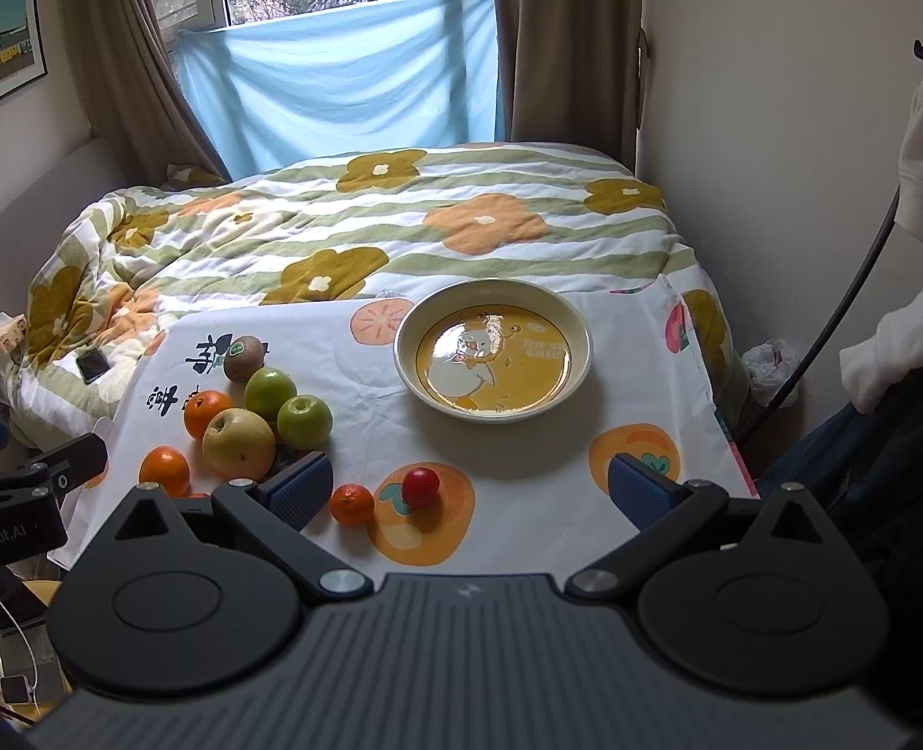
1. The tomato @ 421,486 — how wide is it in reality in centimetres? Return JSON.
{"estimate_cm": 3.1}
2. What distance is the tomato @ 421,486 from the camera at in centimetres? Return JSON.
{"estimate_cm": 33.7}
